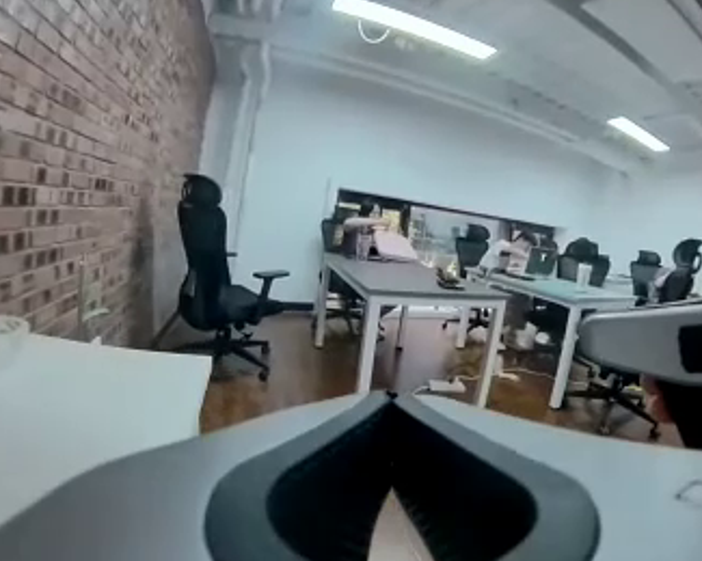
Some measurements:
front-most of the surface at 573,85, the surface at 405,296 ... The surface at 405,296.
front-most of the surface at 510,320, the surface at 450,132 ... The surface at 510,320.
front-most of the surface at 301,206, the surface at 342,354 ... The surface at 342,354.
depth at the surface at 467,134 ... 329 centimetres.
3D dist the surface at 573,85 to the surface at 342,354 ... 346 centimetres.
